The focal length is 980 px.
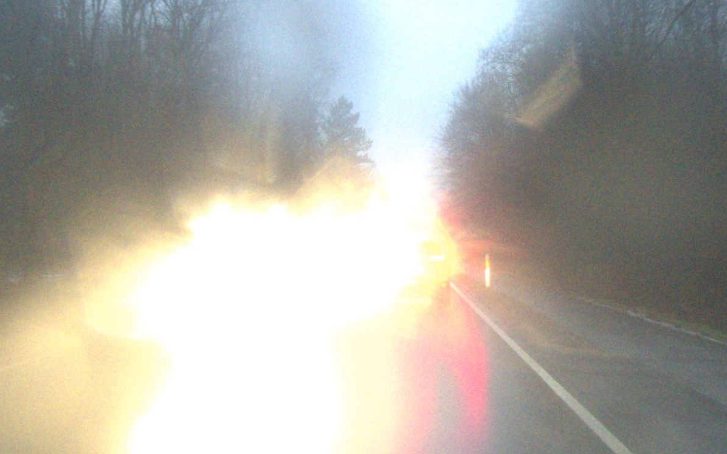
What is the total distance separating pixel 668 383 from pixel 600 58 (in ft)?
69.3

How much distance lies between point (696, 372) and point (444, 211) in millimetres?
10573

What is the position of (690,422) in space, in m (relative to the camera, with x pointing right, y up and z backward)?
(2.82, -1.61, -8.29)

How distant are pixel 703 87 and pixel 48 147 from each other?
80.8ft

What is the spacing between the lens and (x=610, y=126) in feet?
139

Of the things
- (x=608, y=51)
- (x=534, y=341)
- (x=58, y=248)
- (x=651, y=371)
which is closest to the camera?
(x=651, y=371)

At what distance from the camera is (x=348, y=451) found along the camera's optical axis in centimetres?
720

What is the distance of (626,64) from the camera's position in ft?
97.2

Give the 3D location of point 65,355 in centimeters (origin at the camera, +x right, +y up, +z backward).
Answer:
(-438, -181, -1482)

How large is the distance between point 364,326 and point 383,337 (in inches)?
19.1

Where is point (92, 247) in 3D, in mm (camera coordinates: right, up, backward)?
(-11310, -835, -41945)

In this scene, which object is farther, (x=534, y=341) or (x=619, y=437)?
(x=534, y=341)

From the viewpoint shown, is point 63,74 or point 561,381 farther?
point 63,74

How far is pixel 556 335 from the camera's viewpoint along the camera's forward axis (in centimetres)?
1645

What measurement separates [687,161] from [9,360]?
2190 cm

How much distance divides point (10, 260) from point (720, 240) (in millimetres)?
21835

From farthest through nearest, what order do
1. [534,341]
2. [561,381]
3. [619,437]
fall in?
[534,341] > [561,381] > [619,437]

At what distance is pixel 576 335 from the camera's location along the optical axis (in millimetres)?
16450

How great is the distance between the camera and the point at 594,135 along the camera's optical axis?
1669 inches

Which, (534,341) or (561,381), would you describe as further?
(534,341)

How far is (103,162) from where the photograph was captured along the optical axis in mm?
41893

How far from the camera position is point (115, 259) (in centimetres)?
4207

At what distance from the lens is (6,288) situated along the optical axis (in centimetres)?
2448
